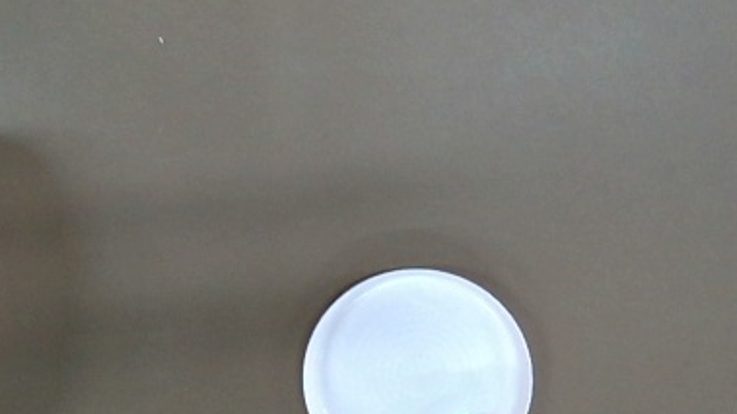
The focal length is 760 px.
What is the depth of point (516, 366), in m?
0.61
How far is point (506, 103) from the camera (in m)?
0.59
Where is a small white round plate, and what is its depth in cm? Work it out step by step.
Pixel: (417, 348)
Opposite edges: (304, 379), (531, 379)
Span in pixels = 531 - 304 = 227 px
Real span: about 18.3 cm
Depth = focal length * real span / span in pixels = 760 * 18.3 / 227 = 61.3 cm
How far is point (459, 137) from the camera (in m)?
0.60
